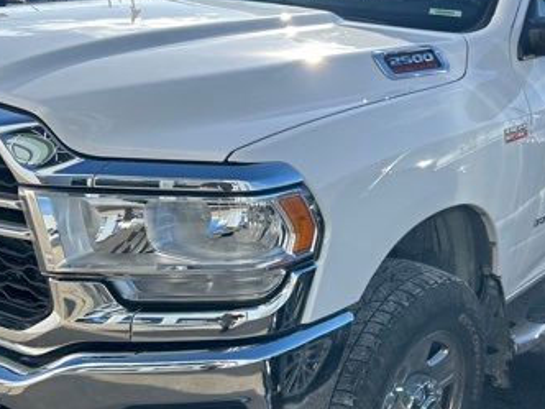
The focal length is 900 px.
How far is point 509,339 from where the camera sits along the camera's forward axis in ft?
10.5

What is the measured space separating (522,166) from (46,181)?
172cm

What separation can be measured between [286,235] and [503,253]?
1301mm

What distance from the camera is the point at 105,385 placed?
6.61 feet

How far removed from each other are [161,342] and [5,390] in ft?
1.23

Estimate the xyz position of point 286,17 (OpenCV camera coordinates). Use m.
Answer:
(0.05, -0.65, 3.15)

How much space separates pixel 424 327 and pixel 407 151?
506mm

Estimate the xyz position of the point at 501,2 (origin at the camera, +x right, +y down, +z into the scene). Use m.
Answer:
(0.81, -0.72, 3.17)

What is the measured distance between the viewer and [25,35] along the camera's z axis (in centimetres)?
262

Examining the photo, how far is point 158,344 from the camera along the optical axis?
80.8 inches

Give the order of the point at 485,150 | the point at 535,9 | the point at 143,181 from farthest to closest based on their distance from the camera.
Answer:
the point at 535,9 → the point at 485,150 → the point at 143,181

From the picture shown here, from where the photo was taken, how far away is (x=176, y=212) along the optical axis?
2.03 m

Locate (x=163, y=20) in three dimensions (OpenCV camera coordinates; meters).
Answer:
(-0.35, -0.60, 3.01)

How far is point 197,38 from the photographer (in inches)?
109

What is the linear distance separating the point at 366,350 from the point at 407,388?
1.13ft

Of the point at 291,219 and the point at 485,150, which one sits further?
the point at 485,150

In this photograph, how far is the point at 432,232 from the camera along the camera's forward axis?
9.66ft

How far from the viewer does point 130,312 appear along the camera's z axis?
6.65 feet

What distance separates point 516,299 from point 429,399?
1186 mm

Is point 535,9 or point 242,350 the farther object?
point 535,9

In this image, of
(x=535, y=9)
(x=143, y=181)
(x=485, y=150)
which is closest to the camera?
(x=143, y=181)

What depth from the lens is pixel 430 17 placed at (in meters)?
3.24
